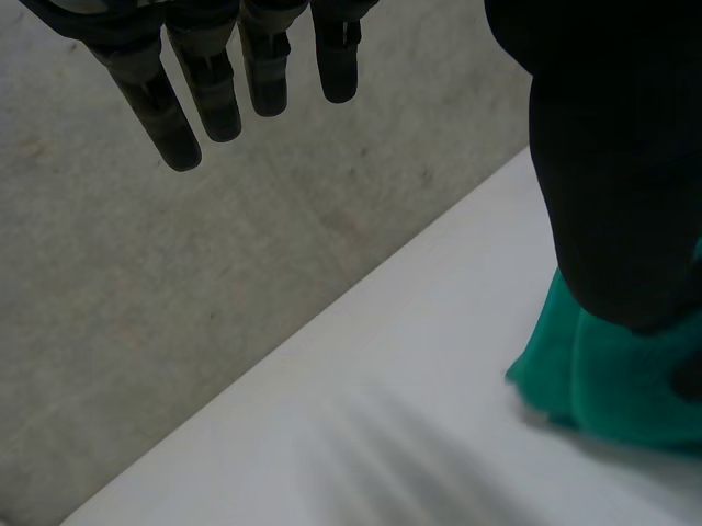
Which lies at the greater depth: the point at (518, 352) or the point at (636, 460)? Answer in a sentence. The point at (518, 352) is further away.
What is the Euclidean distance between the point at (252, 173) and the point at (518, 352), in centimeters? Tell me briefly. About 46 cm apart.
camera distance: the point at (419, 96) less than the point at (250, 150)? nope
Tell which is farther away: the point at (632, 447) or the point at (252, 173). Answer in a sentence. The point at (252, 173) is more distant.
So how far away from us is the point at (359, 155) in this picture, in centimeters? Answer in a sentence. I'd estimate 70 cm.
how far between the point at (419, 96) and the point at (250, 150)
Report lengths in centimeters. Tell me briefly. About 31 cm.
